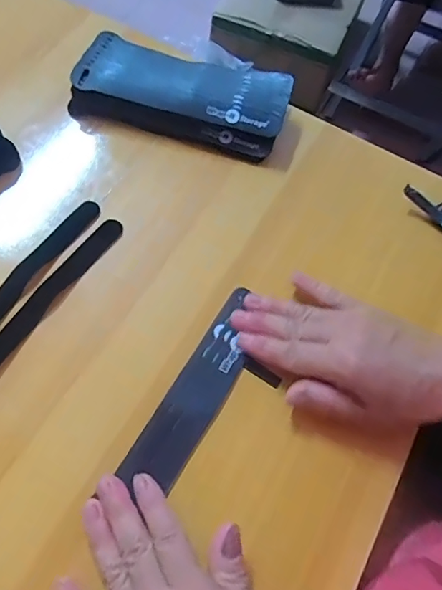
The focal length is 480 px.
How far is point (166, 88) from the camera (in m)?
0.449
